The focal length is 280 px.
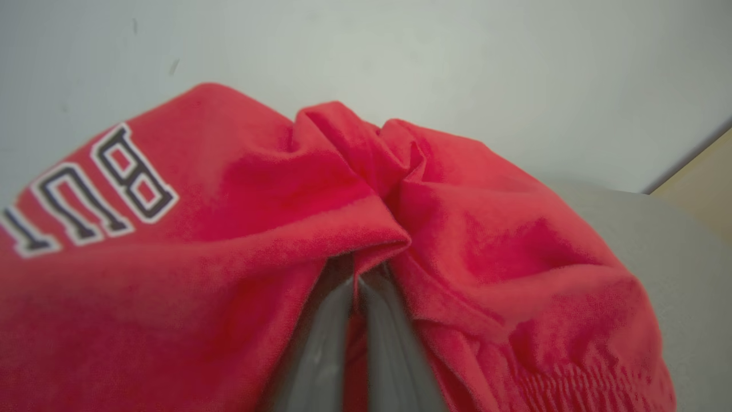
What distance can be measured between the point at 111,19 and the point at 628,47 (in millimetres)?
624

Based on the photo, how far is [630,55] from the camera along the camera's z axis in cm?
37.2

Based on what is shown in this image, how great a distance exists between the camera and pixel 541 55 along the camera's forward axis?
14.05 inches

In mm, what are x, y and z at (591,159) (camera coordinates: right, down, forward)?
(440, -135, 530)

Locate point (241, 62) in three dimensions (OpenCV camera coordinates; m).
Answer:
(-0.138, -0.185, 0.303)

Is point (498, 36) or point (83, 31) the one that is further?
point (498, 36)

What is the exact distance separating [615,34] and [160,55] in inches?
21.94

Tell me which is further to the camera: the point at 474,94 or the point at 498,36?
the point at 474,94

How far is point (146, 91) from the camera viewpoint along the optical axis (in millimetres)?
305

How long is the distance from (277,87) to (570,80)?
1.344 feet

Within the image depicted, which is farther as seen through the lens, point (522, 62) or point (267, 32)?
point (522, 62)

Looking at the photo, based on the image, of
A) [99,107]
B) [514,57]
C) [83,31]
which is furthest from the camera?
[514,57]

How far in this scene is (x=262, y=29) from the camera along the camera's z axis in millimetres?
284

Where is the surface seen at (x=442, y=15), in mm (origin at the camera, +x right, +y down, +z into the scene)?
(86, -240, 305)

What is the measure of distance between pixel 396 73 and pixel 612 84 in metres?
0.343

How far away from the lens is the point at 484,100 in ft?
1.297

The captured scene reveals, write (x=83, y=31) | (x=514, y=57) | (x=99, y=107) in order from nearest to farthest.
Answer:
(x=83, y=31) < (x=99, y=107) < (x=514, y=57)

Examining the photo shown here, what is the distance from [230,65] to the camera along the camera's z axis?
0.304 m

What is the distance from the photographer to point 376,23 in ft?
0.984

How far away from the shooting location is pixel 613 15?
0.328 metres

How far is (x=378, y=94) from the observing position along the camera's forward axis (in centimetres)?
36.1

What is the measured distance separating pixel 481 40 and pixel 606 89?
0.243 metres

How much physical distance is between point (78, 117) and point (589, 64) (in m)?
0.664
